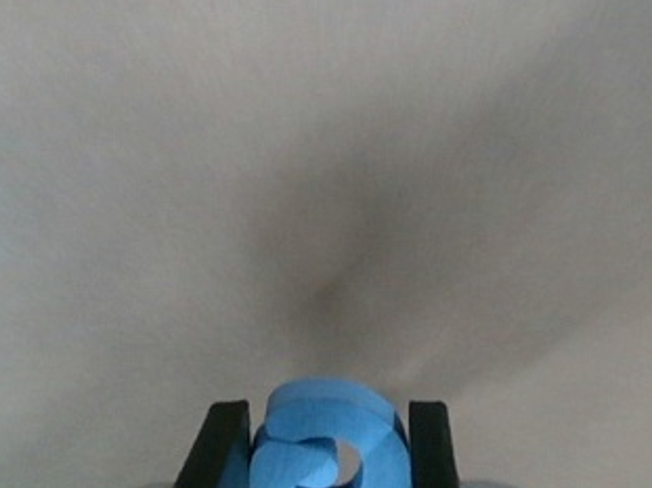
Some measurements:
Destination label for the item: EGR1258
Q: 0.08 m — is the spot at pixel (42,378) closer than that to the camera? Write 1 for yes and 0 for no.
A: 0
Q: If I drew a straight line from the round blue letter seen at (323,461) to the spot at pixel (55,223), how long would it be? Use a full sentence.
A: The round blue letter seen at (323,461) and the spot at pixel (55,223) are 0.074 m apart.
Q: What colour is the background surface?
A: The background surface is a greyish beige.
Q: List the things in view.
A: Curled blue object, two dark gripper fingers, plain pale surface
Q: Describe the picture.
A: A curled blue object sits between two dark gripper fingers at the bottom of the view, with a plain, softly shadowed surface behind it.
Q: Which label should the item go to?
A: EGR1258
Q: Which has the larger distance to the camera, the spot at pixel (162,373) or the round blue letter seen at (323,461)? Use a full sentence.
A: Between the spot at pixel (162,373) and the round blue letter seen at (323,461), the more distant from the lens is the spot at pixel (162,373).
